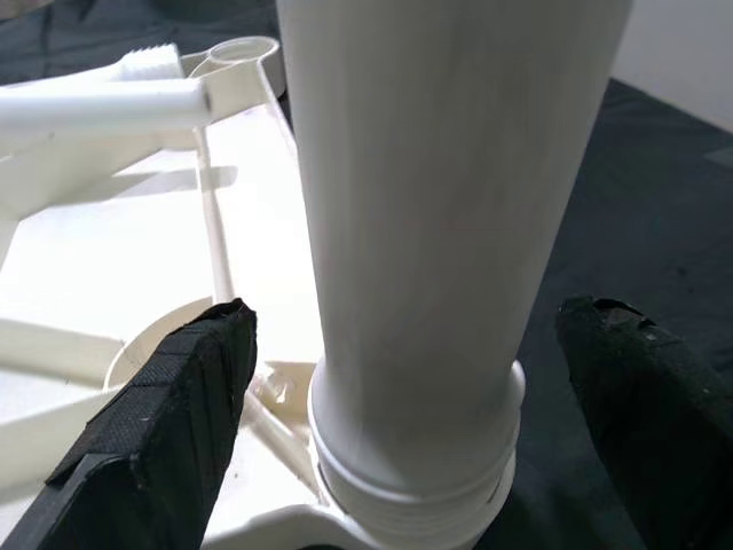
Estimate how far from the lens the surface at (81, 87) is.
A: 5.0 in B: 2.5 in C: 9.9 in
C
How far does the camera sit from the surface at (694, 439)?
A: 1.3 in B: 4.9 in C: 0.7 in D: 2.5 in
D
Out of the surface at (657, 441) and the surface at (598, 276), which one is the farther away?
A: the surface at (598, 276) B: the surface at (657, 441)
A
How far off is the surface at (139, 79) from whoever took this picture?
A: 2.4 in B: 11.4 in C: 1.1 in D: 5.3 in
B
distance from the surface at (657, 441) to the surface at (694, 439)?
0.3 in
